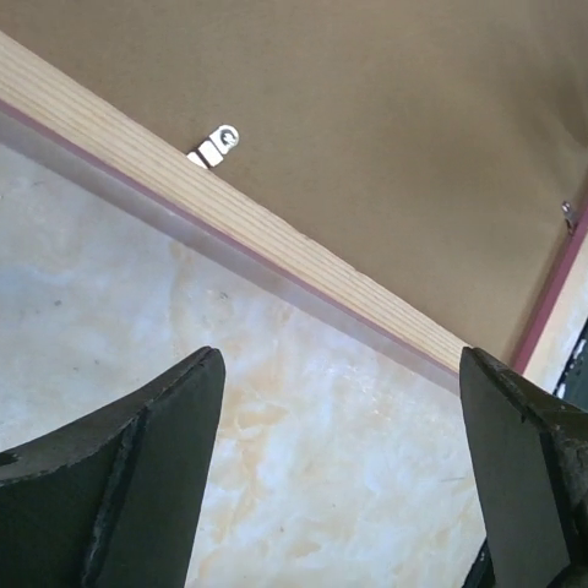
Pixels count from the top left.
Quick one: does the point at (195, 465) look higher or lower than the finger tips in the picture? Lower
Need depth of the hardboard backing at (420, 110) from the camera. Around 0.241 metres
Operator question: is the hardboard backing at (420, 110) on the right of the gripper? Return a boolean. True
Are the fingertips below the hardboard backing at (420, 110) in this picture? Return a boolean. True
